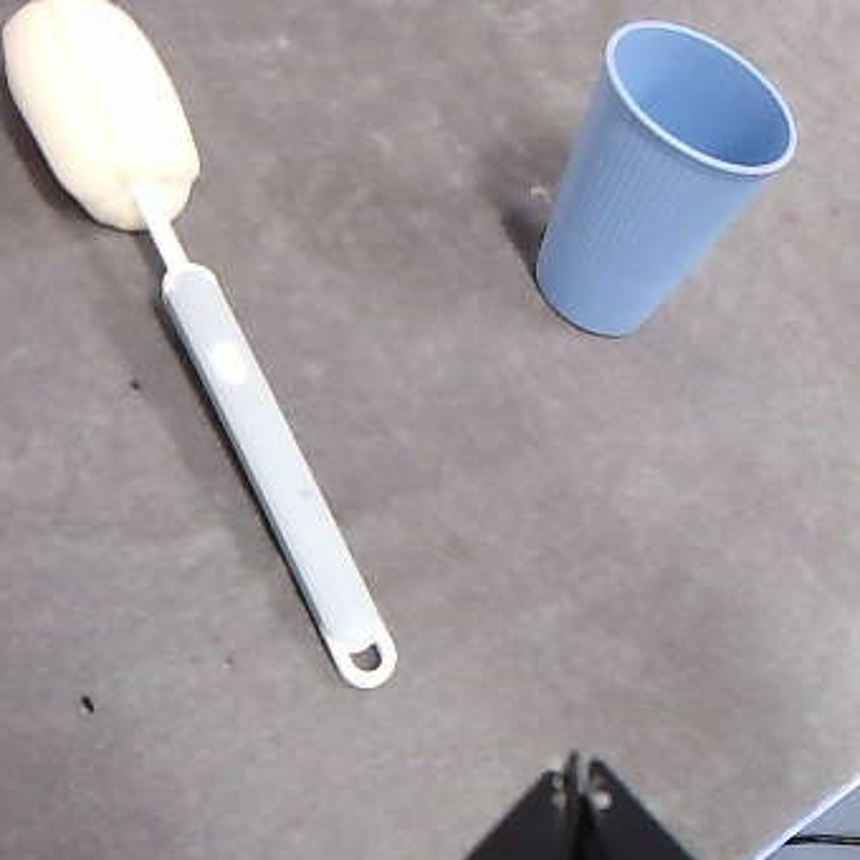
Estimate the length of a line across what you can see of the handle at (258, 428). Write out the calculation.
True span ≈ 16.5 cm
Opposite edges: (181, 263), (377, 683)
Span in the image = √((377 - 181)² + (683 - 263)²) = 463 px
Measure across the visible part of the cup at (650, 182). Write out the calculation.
True span ≈ 6.8 cm
Opposite edges: (569, 155), (736, 212)
Span in the image = √((736 - 569)² + (212 - 155)²) = 176 px
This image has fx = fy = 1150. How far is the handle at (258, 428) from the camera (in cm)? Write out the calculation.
Depth = focal length × true span / span in the image = 1150 × 16.5 / 463 = 41.0 cm
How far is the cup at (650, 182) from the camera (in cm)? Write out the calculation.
Depth = focal length × true span / span in the image = 1150 × 6.8 / 176 = 44.4 cm
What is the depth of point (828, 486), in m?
0.523
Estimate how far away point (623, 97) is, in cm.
40.0
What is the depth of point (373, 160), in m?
0.507
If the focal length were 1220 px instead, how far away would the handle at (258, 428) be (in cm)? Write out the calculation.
Depth = focal length × true span / span in the image = 1220 × 16.5 / 463 = 43.5 cm
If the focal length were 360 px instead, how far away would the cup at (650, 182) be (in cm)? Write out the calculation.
Depth = focal length × true span / span in the image = 360 × 6.8 / 176 = 13.9 cm
